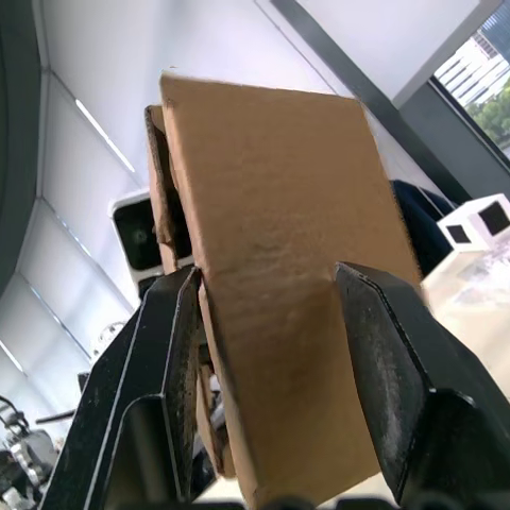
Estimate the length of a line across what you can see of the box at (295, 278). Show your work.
Actual size: about 10.3 cm
Endpoints: (228, 84), (364, 478)
Apparent size = sqrt((364 - 228)^2 + (478 - 84)^2) = 417 px
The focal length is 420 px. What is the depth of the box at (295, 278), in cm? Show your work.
Depth = focal length * actual size / apparent size = 420 * 10.3 / 417 = 10.4 cm
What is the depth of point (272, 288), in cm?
10.1
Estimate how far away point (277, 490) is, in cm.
9.1
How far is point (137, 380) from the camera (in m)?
0.060
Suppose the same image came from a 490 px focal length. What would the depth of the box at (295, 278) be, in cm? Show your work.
Depth = focal length * actual size / apparent size = 490 * 10.3 / 417 = 12.1 cm
